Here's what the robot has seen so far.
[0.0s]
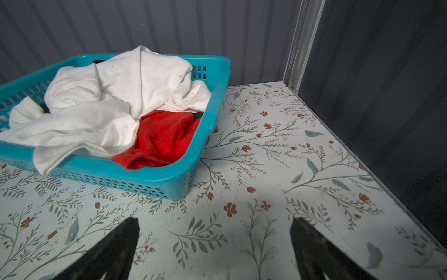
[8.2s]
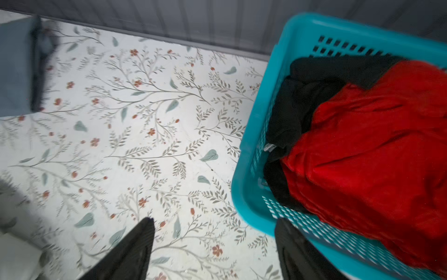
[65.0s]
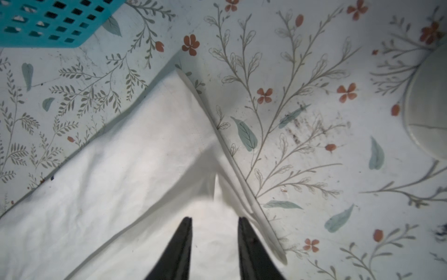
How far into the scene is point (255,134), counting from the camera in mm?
about 145 millimeters
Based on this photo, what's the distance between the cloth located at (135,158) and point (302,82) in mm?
about 179 millimeters
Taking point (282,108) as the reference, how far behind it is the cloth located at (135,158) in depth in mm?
about 38 millimeters
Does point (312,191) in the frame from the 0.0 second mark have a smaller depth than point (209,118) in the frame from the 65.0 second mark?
no
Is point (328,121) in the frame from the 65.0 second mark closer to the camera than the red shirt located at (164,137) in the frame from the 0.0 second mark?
yes
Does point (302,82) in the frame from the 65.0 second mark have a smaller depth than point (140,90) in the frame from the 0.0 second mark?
yes
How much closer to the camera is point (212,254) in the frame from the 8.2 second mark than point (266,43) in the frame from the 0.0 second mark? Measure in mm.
181 millimeters
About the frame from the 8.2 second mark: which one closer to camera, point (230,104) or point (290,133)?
point (290,133)
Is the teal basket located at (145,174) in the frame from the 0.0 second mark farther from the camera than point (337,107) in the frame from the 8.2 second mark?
no
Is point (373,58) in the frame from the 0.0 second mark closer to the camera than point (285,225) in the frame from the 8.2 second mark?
no
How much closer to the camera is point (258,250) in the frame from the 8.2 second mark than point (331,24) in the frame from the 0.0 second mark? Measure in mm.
101 millimeters
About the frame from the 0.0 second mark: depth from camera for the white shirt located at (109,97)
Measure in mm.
about 237 millimeters
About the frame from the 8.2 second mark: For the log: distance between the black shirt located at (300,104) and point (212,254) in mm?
about 246 millimeters
